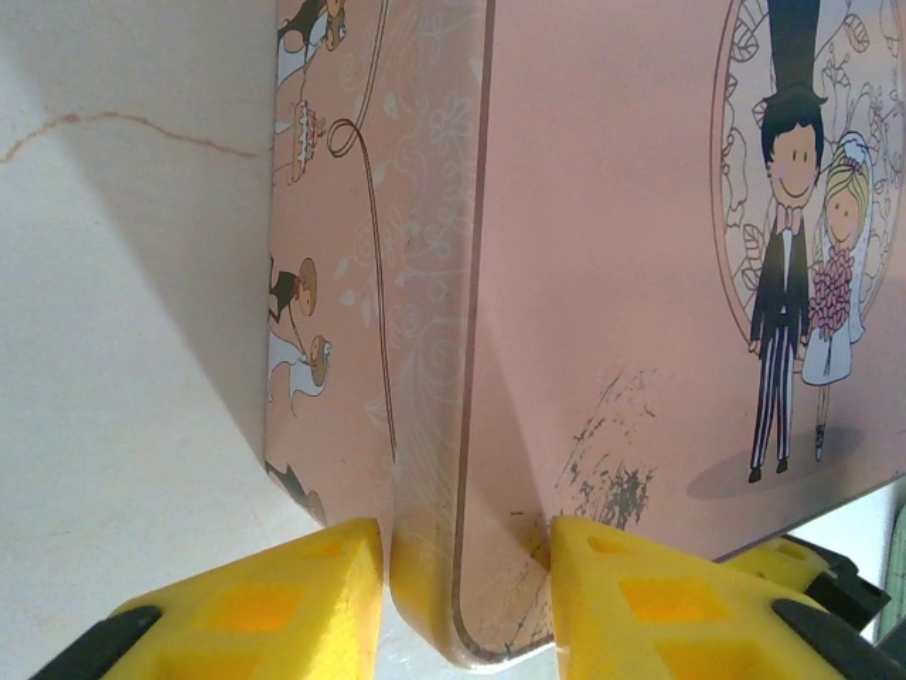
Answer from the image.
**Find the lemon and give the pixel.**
Not in frame.

